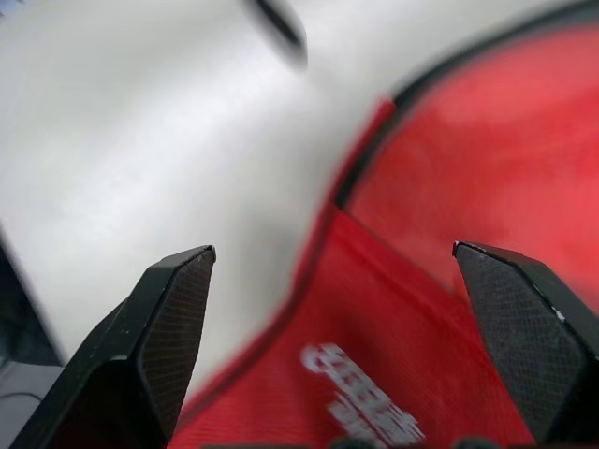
**Question:** Which sits further from the lens, point 170,309 or point 479,318?
A. point 479,318
B. point 170,309
**Answer:** A

**Question:** Which sits further from the lens, point 118,191 or point 333,246?
A. point 118,191
B. point 333,246
**Answer:** A

**Question:** Which sits further from the lens, point 155,383 or point 324,260?
A. point 155,383
B. point 324,260
**Answer:** B

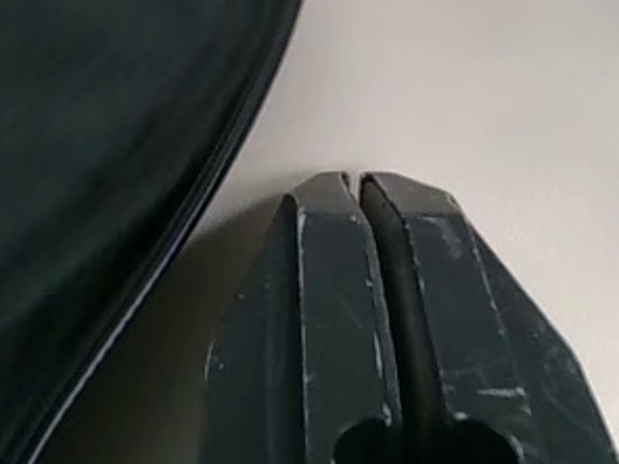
**Question:** Which sits further from the lens, point 569,176 or point 86,339?
A. point 86,339
B. point 569,176
**Answer:** B

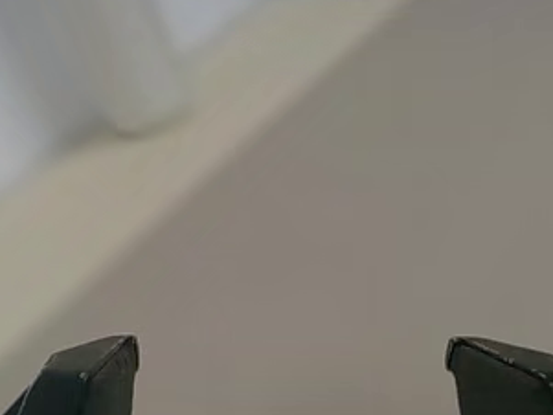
**Question:** Which sits further from the lens, point 94,388 or point 103,291?
A. point 103,291
B. point 94,388
**Answer:** A

